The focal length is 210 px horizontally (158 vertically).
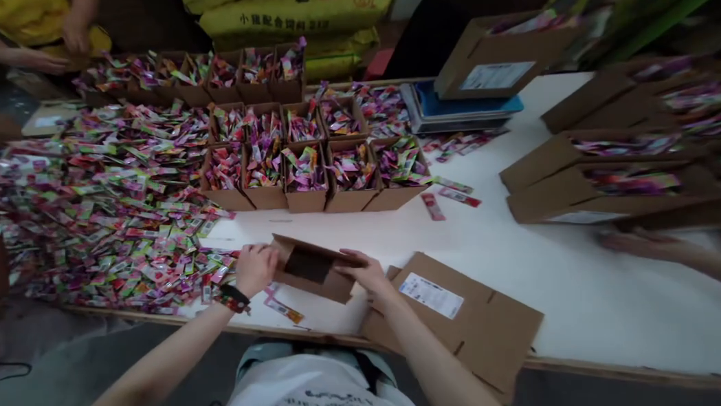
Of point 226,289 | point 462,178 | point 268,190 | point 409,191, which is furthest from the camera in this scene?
point 462,178

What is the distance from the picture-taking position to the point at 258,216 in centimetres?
63.9

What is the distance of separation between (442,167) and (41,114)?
1.731m

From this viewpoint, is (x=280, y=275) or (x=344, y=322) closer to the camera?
(x=280, y=275)

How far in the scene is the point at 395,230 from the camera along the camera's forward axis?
28.48 inches

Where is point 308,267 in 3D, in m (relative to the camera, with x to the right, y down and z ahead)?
(-0.131, 0.229, 0.550)

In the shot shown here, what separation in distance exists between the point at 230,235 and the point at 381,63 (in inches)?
46.85

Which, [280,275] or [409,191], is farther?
[409,191]

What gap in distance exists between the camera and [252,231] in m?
0.612

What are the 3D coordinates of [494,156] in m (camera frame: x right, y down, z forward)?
(0.400, -0.193, 0.936)

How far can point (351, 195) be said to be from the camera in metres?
0.584

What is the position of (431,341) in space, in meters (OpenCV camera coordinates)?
(0.090, 0.245, 0.320)

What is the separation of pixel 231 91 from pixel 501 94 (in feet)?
2.663

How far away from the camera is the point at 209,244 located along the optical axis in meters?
0.548

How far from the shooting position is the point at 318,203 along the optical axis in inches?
23.98

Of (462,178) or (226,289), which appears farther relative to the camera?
(462,178)

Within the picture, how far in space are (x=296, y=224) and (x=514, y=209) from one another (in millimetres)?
629

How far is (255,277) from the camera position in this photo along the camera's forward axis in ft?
1.046

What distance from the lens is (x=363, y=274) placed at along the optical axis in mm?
390

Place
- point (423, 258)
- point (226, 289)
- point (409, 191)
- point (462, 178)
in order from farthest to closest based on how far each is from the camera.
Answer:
point (462, 178) > point (423, 258) > point (409, 191) > point (226, 289)

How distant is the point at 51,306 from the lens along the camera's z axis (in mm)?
312

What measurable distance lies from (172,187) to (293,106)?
1.736ft

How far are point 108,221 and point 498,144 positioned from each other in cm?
130.0
